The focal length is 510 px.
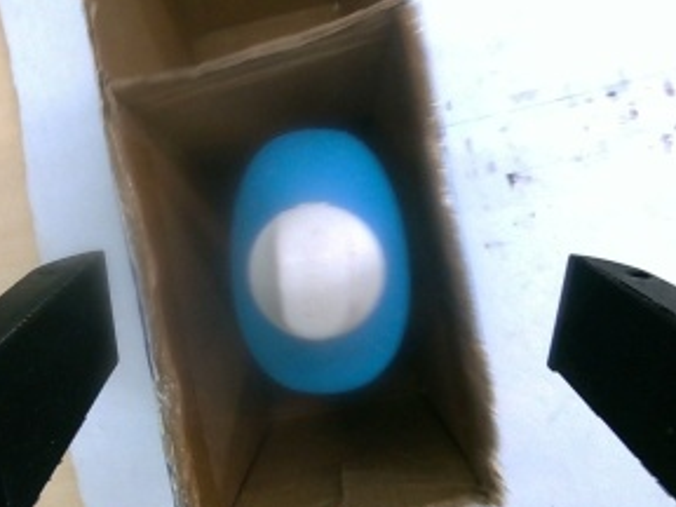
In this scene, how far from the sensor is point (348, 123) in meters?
0.24

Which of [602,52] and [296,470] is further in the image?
[602,52]

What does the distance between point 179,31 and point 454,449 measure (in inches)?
10.11

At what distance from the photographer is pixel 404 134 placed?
176 mm

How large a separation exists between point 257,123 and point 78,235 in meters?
0.19

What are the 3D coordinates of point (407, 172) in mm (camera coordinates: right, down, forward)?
(24, -28, 183)

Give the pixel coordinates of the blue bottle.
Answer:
[320, 261]

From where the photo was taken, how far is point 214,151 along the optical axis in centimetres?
22.5

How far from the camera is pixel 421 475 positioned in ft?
0.56

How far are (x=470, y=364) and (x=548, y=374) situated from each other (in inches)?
7.25

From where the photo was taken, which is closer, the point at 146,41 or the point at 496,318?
the point at 146,41

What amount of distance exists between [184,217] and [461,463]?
138 mm

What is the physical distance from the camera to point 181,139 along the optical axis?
202 mm

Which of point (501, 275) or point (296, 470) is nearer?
point (296, 470)

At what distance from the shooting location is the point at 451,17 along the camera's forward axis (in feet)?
1.06

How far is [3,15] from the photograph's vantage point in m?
0.34

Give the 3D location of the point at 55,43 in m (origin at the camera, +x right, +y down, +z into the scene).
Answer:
(-0.197, -0.147, 0.335)

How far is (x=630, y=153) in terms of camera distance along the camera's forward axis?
0.32 m
